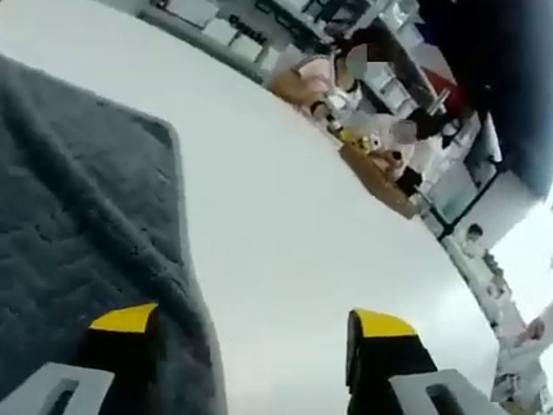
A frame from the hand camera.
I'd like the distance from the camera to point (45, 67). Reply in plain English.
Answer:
The camera is 196 millimetres from point (45, 67).
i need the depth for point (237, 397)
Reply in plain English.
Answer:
Somewhere near 132 millimetres.
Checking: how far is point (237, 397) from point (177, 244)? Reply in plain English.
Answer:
They're about 112 millimetres apart.
